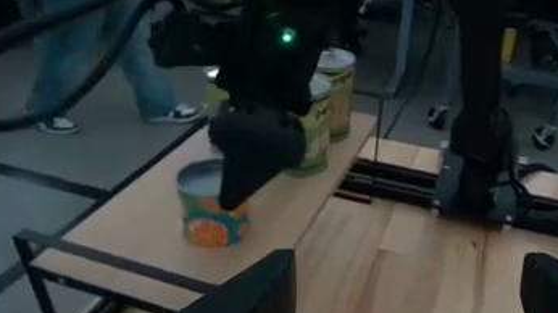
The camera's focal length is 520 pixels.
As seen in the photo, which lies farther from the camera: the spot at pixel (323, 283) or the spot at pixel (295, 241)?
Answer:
The spot at pixel (323, 283).
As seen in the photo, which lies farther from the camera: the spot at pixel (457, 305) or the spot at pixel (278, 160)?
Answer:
The spot at pixel (457, 305).
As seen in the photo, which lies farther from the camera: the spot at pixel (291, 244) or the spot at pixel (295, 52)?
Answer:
The spot at pixel (291, 244).
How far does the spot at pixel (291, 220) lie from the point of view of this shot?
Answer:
Approx. 0.524 metres.
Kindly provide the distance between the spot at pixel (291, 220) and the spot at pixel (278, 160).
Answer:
Approx. 0.200 metres.
